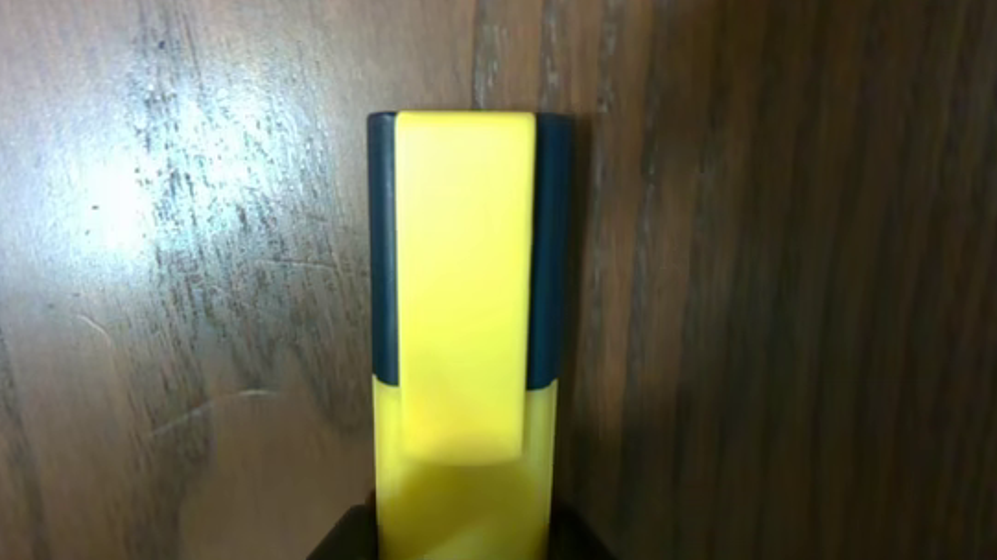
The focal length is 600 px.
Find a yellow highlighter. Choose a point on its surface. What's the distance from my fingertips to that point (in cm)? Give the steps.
Where the fingertips would meet: pixel (451, 538), depth ≈ 9.5 cm
Yellow highlighter: pixel (467, 168), depth ≈ 6.8 cm
Forward = object depth − fingertip depth = 6.8 − 9.5 = -2.7 cm
Right of the fingertips ≈ 0.2 cm
Down from the fingertips ≈ -5.2 cm
Straight-line distance = √(forward² + right² + down²) = √((-2.7)² + 0.2² + (-5.2)²) = 5.9 cm
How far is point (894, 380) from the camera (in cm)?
8.5
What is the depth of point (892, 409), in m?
0.09
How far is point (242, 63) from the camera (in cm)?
7.7
